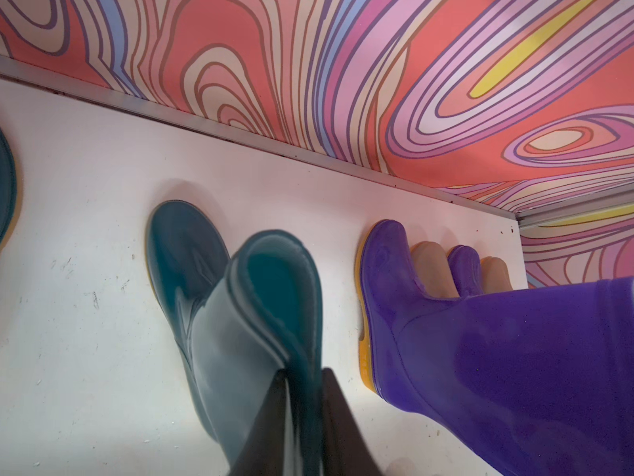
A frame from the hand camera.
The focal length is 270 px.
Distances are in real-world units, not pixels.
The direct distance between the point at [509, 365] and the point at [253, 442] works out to 26 cm.
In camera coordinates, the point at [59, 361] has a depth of 25 cm.
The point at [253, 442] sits 6 cm from the camera.
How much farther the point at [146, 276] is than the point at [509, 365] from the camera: 5 cm.
